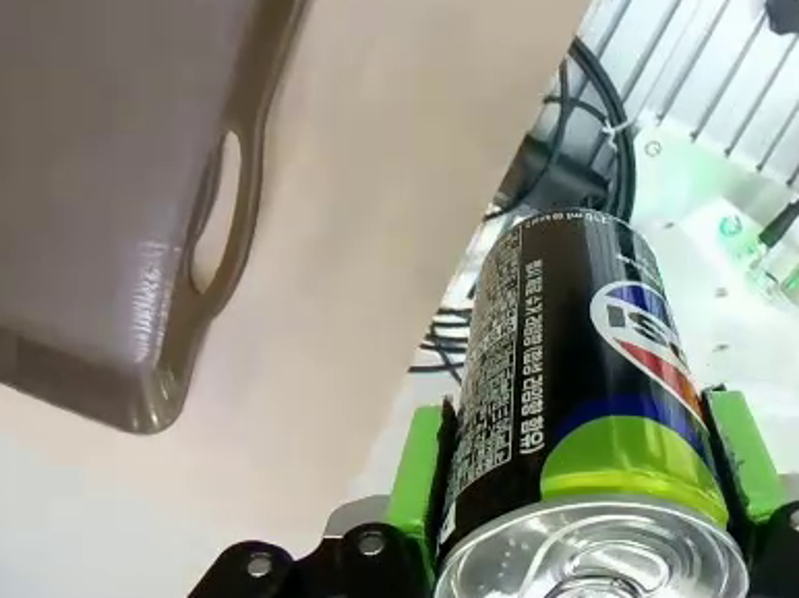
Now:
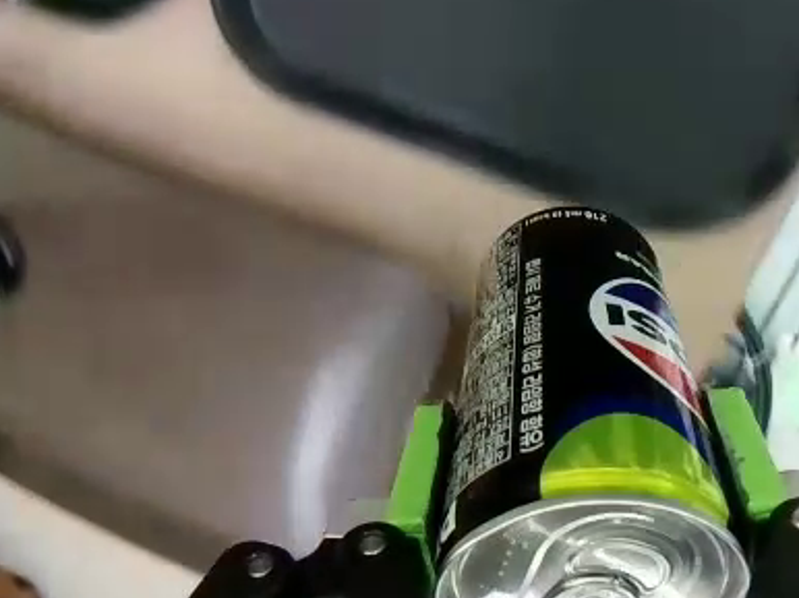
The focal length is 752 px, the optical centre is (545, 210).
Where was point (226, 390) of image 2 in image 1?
[11, 105]
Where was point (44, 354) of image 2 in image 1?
out of view
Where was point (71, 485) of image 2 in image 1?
out of view
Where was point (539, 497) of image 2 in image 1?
moved
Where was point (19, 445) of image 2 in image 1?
out of view
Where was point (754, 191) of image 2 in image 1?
out of view
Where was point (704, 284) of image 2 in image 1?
out of view
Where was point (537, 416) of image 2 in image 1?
on the gripper
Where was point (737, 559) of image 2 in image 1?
on the gripper
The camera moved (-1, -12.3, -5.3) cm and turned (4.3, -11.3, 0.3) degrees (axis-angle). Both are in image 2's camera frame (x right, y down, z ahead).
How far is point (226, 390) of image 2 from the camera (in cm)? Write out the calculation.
In image 1: (11, 105)
Lens distortion: too large to triangulate
Estimated depth ≈ 38.2 cm
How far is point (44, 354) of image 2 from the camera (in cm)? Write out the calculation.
In image 1: out of view, so can't triangulate
Estimated depth ≈ 38.2 cm
